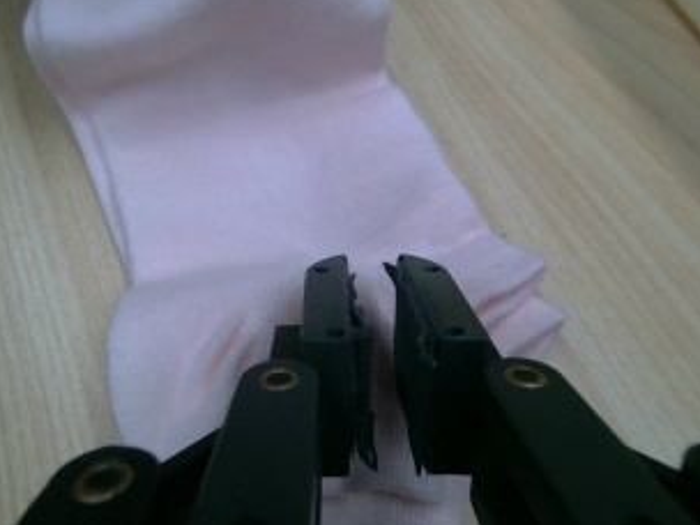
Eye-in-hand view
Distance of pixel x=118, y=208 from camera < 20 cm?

yes

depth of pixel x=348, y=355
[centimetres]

about 7.0 cm

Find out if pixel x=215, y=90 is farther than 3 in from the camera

yes

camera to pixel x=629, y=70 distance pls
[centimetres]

about 16.7 cm

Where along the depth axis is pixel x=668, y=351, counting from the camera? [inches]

about 5.1 in

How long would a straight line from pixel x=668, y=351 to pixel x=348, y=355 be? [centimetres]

about 10.0 cm

